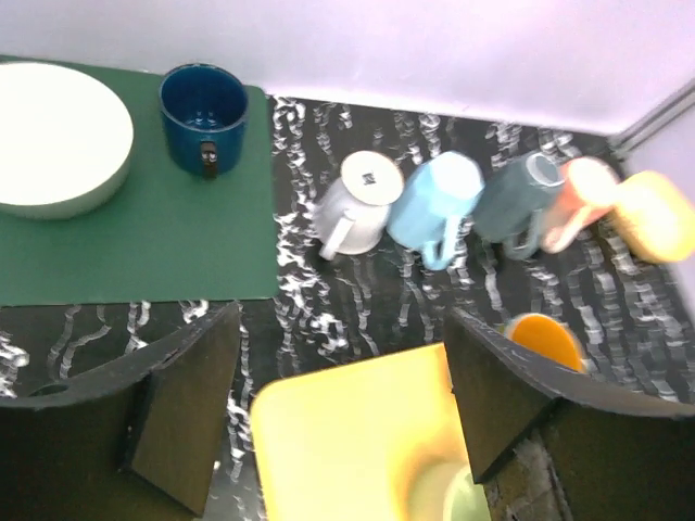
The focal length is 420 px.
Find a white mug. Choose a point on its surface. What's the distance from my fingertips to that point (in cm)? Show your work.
Where the fingertips would meet: pixel (343, 319), depth ≈ 14.9 cm
White mug: pixel (351, 216), depth ≈ 43.9 cm
Ahead = object depth − fingertip depth = 43.9 − 14.9 = 29.0 cm
Right of the fingertips ≈ 0.4 cm
Down from the fingertips ≈ -6.9 cm
Total distance = √(ahead² + right² + down²) = √(29.0² + 0.4² + (-6.9)²) = 29.8 cm
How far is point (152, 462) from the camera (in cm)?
8.1
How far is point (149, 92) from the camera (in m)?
0.509
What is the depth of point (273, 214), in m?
0.492
